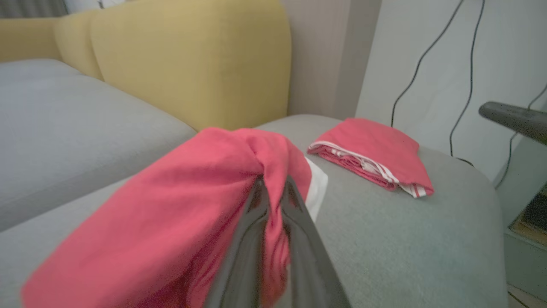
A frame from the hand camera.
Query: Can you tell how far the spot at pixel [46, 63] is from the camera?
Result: approximately 148.3 centimeters
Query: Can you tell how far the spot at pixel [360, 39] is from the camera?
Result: approximately 65.7 centimeters
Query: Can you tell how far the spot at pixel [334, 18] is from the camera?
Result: approximately 57.4 centimeters
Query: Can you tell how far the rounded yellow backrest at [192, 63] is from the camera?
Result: approximately 54.3 centimeters
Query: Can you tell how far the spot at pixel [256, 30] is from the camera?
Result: approximately 52.3 centimeters
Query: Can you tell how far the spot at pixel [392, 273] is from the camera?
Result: approximately 20.5 centimeters
